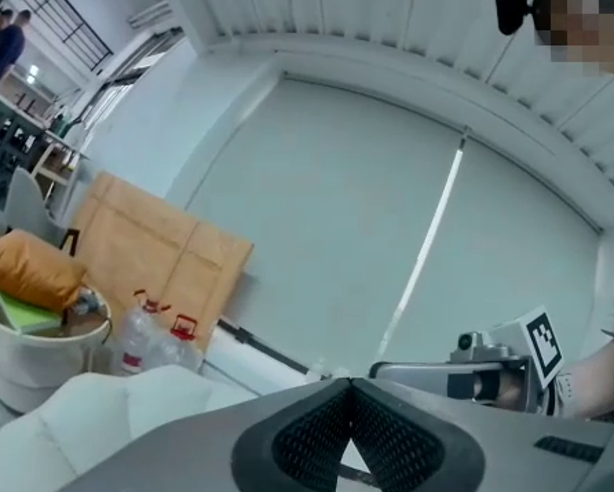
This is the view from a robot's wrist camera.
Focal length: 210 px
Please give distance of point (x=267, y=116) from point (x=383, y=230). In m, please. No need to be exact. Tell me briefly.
Roughly 1.5 meters in a straight line.
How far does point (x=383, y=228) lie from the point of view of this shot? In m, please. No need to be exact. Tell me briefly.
1.3 meters.
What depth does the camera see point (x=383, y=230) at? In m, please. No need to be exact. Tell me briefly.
1.3 meters, roughly.
